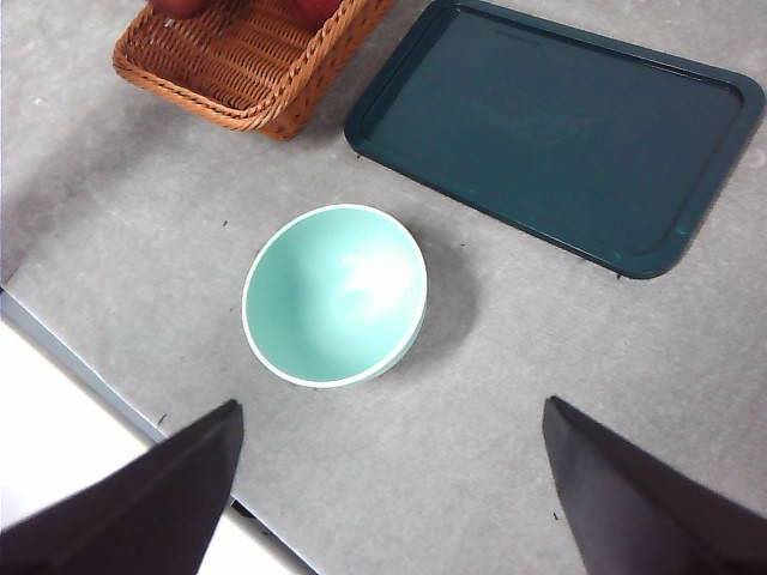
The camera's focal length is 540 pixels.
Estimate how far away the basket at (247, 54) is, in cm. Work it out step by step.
Actual size ≈ 18.8 cm
Edges: (115, 70), (342, 70)
Size in the image = 342 - 115 = 227 px
Distance = focal length * actual size / size in the image = 540 * 18.8 / 227 = 44.7 cm
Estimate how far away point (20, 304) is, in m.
0.471
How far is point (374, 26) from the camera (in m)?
0.477
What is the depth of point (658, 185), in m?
0.355
